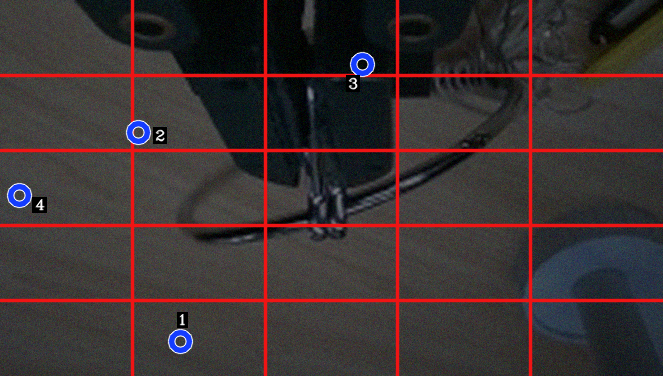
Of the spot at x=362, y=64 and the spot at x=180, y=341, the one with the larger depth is the spot at x=180, y=341.
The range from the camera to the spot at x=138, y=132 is 211 mm.
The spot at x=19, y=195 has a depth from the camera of 231 mm.
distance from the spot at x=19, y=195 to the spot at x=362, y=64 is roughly 190 mm
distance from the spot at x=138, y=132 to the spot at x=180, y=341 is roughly 107 mm
